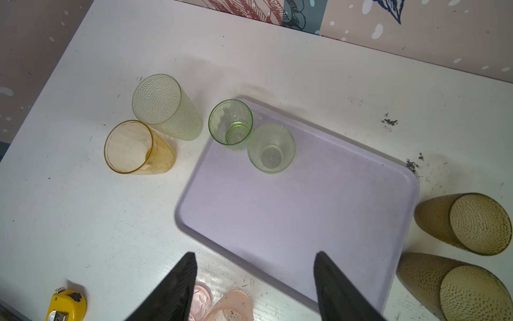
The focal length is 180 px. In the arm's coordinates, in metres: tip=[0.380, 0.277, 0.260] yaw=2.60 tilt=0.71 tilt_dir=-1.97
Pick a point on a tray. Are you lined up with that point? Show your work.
Tray: pixel (291, 222)
Going straight down, the gripper lands at: (270, 220)
Error right in the image ≈ 0.037 m
Error up in the image ≈ -0.003 m
Image right, in the arm's axes = (cos(yaw), sin(yaw)) = (cos(2.60), sin(2.60)) = (-0.857, 0.516)
Image up, in the arm's axes = (-sin(yaw), cos(yaw)) = (-0.516, -0.857)
Move = error right × image right + error up × image up = 0.037 × (-0.857, 0.516) + (-0.003) × (-0.516, -0.857) = (-0.030, 0.022) m
New position = tip + move = (0.380, 0.277) + (-0.030, 0.022) = (0.350, 0.299) m
Distance to move = √((-0.030)² + 0.022²) = 0.037 m
Lined up (within 0.02 m)? 0.037 ≥ 0.02, so no
